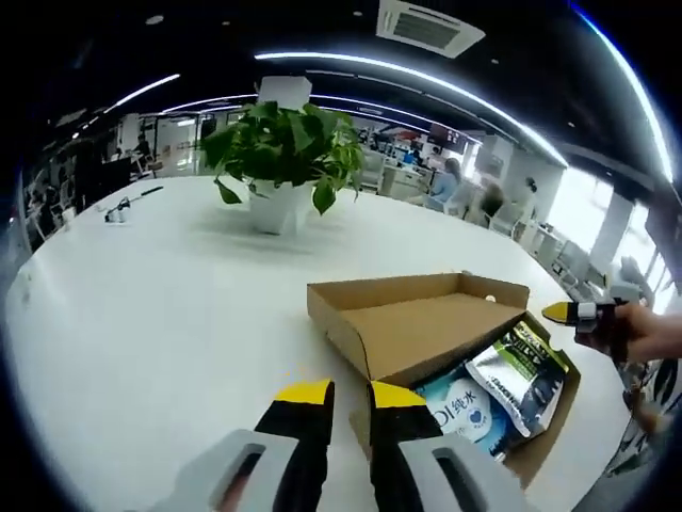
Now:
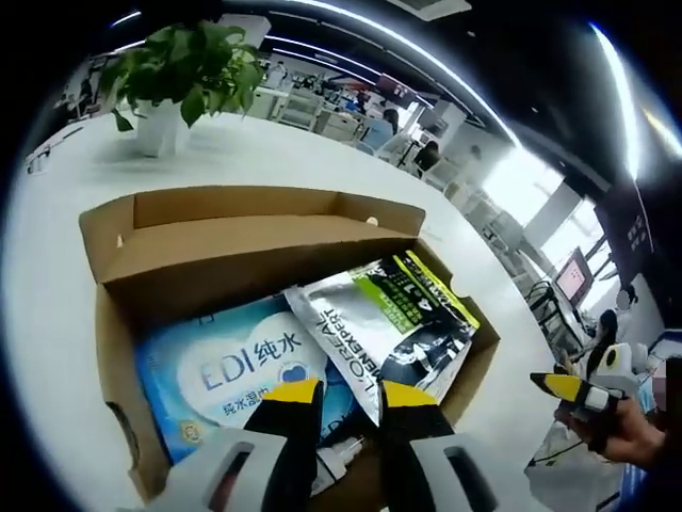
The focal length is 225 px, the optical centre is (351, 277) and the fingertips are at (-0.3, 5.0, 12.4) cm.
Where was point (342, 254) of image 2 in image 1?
[491, 335]
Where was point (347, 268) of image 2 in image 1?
[491, 343]
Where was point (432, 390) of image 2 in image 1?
[545, 414]
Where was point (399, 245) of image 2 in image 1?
[516, 320]
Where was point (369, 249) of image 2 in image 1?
[501, 327]
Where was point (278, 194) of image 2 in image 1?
[421, 282]
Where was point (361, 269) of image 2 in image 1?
[499, 342]
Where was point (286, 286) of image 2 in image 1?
[460, 361]
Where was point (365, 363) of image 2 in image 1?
[513, 402]
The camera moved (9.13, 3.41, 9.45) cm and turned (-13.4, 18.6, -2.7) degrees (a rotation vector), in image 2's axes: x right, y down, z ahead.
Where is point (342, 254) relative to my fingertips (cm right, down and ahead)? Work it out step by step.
Match in image 1: (491, 335)
Lens distortion: too large to triangulate
Depth by eye ≈ 18.5 cm
Right of the camera = (x - centre x) · depth / focal length = (342 - 351) · 18.5 / 225 = -0.7 cm
Down from the camera = (y - centre y) · depth / focal length = (254 - 277) · 18.5 / 225 = -1.9 cm
Offset = (right, down, depth) - fingertips = (-0.7, -1.9, 18.5) - (-0.3, 5.0, 12.4) = (-0.4, -6.9, 6.1) cm
Between the fingers? no
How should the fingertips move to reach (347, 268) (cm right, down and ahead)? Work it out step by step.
Match in image 1: (491, 343)
Lens distortion: too large to triangulate
Depth by eye ≈ 20.5 cm
Right of the camera = (x - centre x) · depth / focal length = (347 - 351) · 20.5 / 225 = -0.4 cm
Down from the camera = (y - centre y) · depth / focal length = (268 - 277) · 20.5 / 225 = -0.8 cm
Offset = (right, down, depth) - fingertips = (-0.4, -0.8, 20.5) - (-0.3, 5.0, 12.4) = (-0.1, -5.8, 8.1) cm
Between the fingers? no
